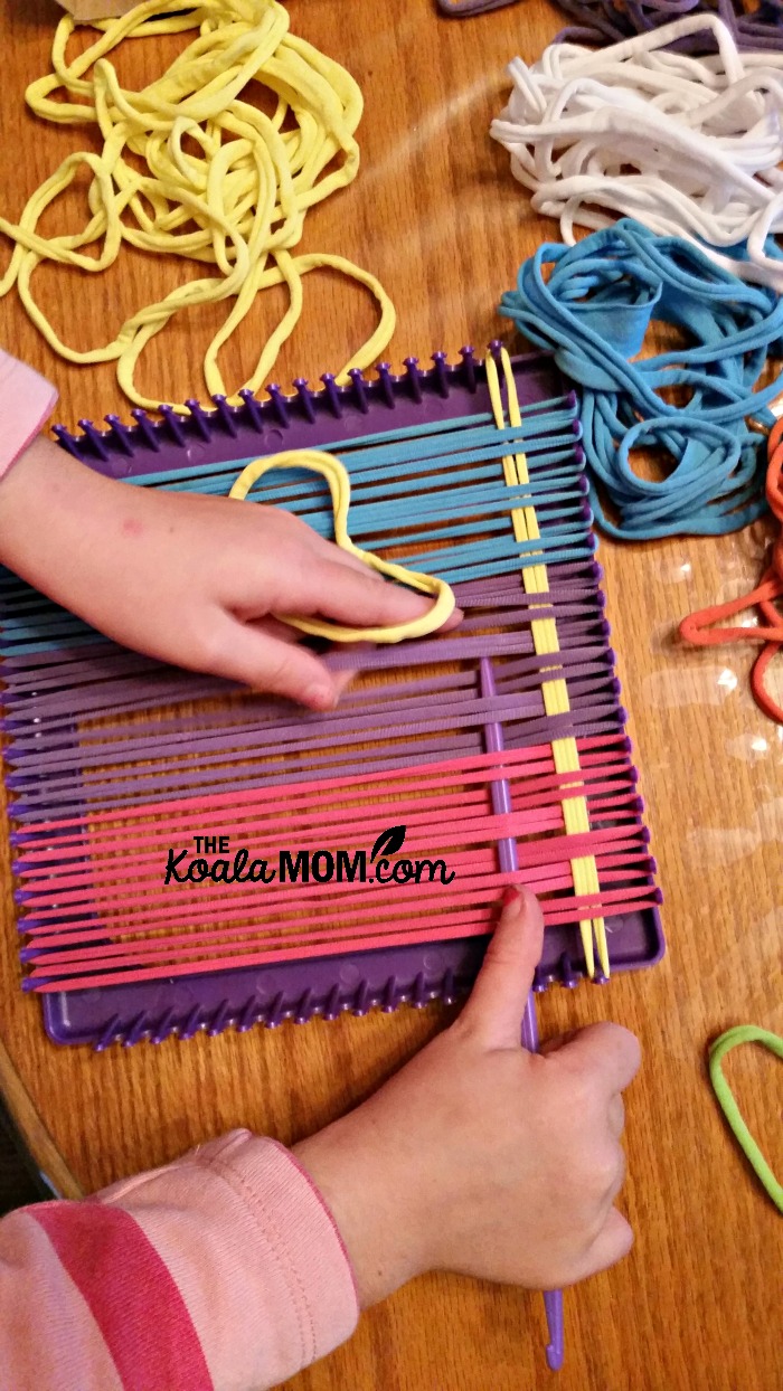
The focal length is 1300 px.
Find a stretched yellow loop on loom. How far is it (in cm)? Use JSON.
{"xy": [553, 688], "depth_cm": 34.8}
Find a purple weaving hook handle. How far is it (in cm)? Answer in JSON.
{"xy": [530, 1008], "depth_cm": 34.4}
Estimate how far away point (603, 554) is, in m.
0.360
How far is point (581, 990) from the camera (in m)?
0.352
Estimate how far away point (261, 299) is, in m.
0.382
